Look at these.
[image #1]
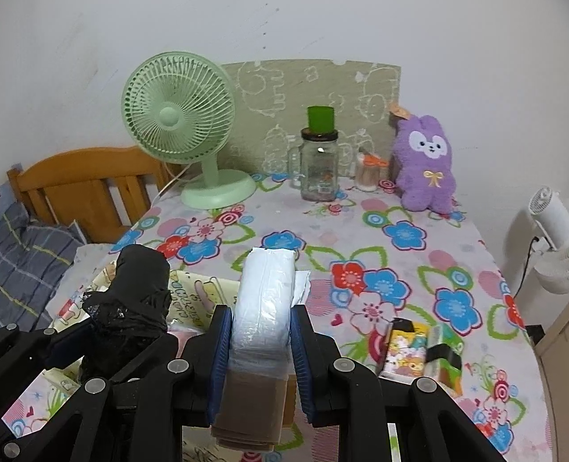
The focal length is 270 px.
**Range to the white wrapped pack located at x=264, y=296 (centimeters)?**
The depth is 11.8 cm.

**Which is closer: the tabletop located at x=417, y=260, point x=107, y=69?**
The tabletop located at x=417, y=260, by the look of it.

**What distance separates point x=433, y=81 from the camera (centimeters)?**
49.0 cm from the camera.

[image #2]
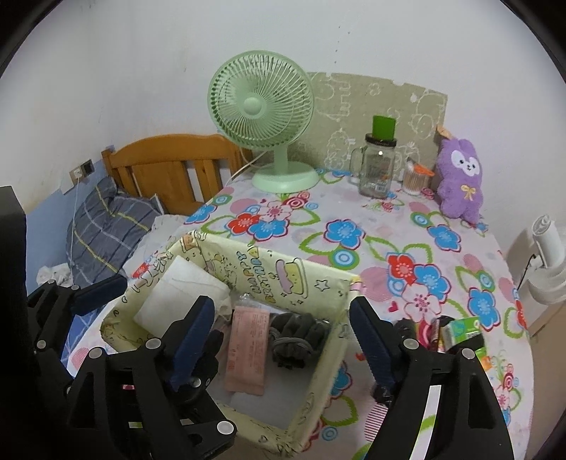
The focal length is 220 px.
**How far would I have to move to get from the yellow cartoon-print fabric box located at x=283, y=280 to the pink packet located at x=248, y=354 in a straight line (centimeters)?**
It's about 8.4 cm.

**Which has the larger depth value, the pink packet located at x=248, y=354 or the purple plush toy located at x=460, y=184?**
Farther: the purple plush toy

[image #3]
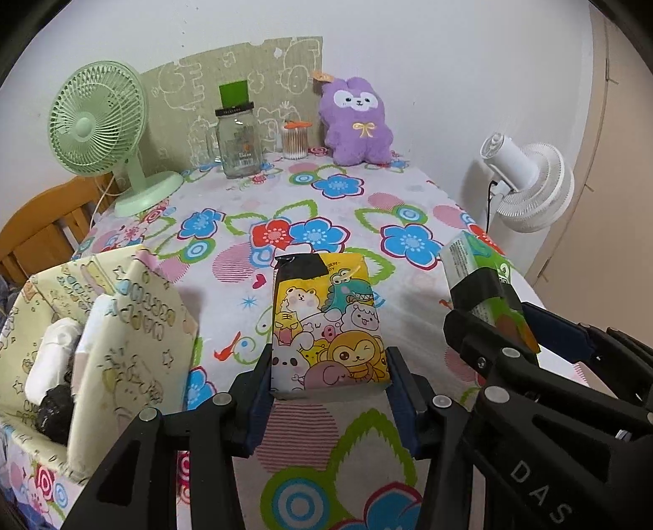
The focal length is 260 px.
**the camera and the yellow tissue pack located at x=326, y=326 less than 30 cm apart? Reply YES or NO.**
YES

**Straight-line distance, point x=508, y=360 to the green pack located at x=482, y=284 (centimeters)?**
They're about 5.3 cm apart.

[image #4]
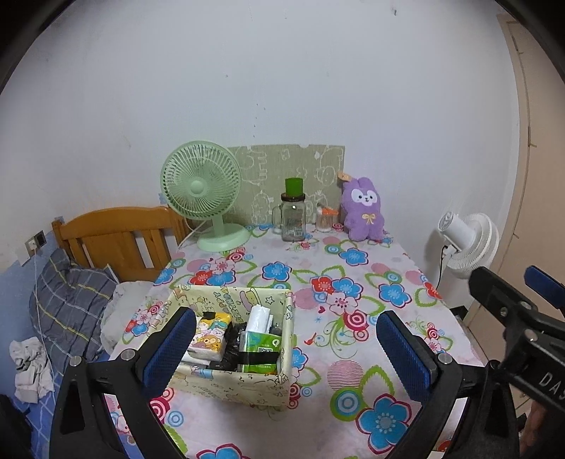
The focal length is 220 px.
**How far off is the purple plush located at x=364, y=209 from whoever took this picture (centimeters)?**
64.1 cm from the camera.

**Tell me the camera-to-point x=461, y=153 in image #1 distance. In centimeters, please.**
Somewhere near 56.8 cm.

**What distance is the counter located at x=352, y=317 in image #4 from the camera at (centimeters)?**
The counter located at x=352, y=317 in image #4 sits about 38.9 cm away.

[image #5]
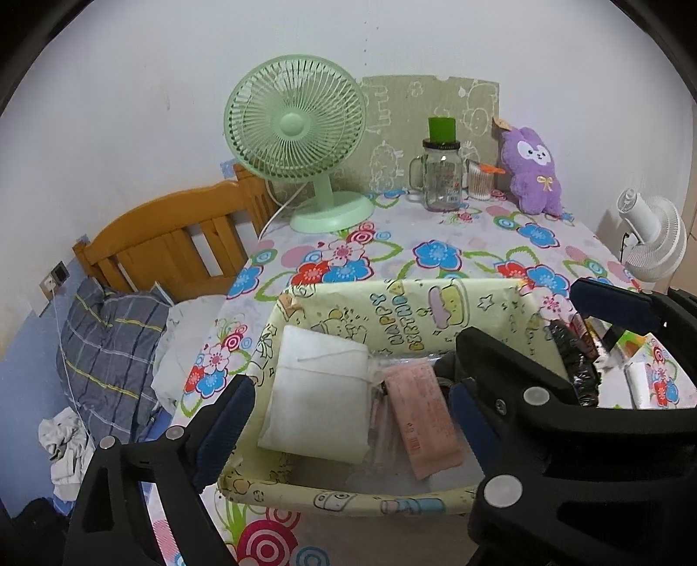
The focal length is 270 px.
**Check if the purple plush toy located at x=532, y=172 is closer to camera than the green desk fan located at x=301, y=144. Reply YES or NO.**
NO

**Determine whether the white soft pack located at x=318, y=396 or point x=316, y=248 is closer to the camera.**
The white soft pack located at x=318, y=396 is nearer.

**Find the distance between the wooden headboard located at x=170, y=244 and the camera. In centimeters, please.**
Somewhere near 66.4 cm.

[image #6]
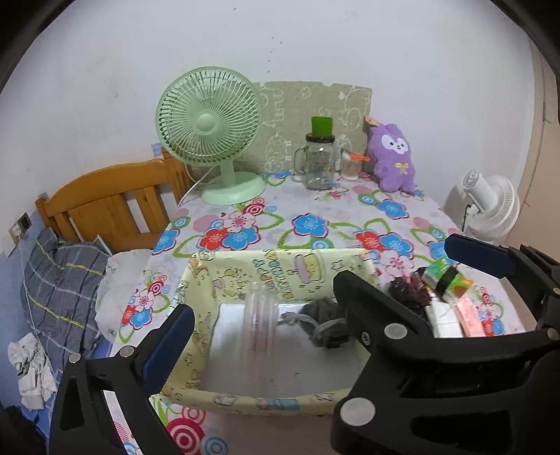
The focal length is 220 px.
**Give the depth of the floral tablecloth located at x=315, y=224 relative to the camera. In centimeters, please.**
Looks like 42.7 cm.

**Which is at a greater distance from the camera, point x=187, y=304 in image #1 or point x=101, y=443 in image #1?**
Point x=187, y=304 in image #1 is more distant.

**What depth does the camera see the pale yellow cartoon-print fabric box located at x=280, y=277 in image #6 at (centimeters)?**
Roughly 24.0 cm.

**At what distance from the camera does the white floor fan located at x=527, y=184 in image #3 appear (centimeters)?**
Approximately 49.8 cm.

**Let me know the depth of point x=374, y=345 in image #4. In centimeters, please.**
The depth is 32.8 cm.

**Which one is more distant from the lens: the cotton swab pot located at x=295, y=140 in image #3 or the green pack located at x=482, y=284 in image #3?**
The cotton swab pot lies farther out.

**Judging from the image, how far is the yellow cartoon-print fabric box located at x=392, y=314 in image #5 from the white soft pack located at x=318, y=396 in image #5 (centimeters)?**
roughly 8.8 cm

